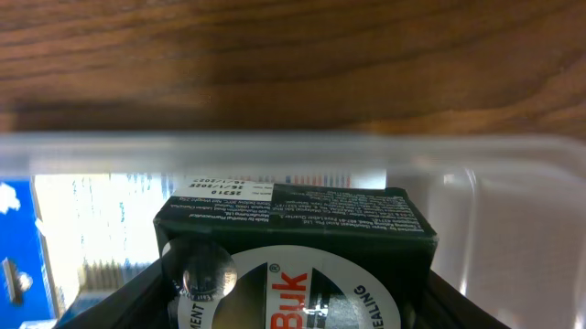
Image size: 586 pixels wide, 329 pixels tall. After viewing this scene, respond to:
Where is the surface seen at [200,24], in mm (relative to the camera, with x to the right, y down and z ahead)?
(-42, -65, 137)

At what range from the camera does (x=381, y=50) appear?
0.486ft

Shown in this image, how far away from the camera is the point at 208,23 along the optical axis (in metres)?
0.14

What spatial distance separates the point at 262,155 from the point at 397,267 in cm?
9.7

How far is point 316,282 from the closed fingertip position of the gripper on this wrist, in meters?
0.03

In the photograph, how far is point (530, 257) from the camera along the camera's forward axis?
183mm

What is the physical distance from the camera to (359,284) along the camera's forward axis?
0.226ft

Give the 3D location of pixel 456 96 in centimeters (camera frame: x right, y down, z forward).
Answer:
(8.8, -3.6, 15.7)

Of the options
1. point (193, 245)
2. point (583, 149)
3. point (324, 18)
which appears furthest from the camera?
point (583, 149)

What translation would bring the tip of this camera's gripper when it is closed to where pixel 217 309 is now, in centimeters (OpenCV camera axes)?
(-1.7, 0.0, -2.5)

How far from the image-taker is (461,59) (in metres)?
0.15

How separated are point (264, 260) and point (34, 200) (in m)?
0.11

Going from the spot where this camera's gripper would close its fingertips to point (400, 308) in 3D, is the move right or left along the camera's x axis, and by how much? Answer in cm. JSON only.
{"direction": "right", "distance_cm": 2.7}

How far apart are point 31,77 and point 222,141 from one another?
0.09m

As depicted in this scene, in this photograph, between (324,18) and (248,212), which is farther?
(324,18)

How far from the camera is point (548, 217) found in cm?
17.9

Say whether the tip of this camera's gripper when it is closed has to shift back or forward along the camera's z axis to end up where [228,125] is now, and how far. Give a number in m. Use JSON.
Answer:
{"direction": "forward", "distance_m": 0.053}

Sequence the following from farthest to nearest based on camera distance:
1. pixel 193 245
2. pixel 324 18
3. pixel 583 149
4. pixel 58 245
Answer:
pixel 583 149 > pixel 324 18 > pixel 58 245 > pixel 193 245

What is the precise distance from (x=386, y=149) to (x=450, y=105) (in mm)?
41

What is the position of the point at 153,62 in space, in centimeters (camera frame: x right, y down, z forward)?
(-6.4, -4.7, 13.8)

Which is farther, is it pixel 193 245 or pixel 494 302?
pixel 494 302

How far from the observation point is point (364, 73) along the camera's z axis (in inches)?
5.89

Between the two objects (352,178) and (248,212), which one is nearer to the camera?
(248,212)

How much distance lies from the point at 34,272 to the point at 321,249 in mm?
125

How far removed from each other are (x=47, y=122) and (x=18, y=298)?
7.7cm

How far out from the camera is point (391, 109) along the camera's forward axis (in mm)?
155

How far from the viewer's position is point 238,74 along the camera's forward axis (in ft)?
0.47
